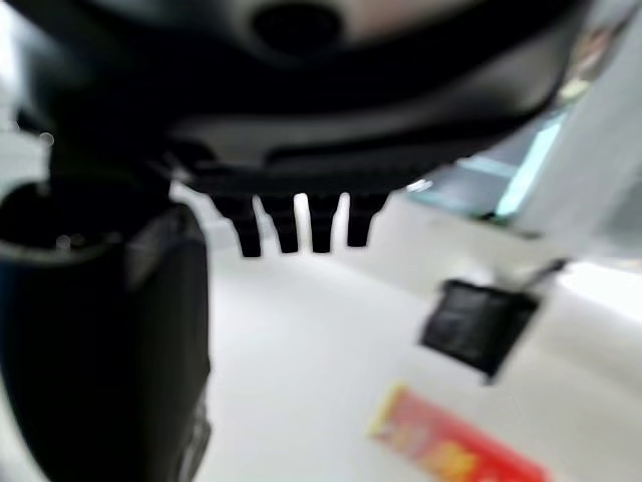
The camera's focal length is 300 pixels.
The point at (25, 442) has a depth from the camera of 0.073 m.
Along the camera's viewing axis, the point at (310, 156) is 0.063 m out.
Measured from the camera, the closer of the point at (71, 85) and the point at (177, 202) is the point at (71, 85).
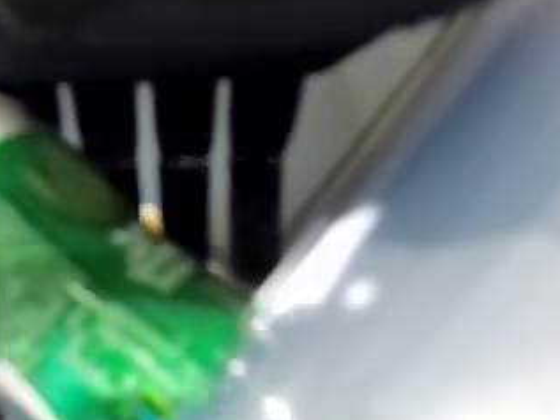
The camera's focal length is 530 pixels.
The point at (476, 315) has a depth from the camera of 0.089 m.
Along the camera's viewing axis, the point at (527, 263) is 0.089 m out.
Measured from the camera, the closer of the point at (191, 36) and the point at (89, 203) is the point at (191, 36).
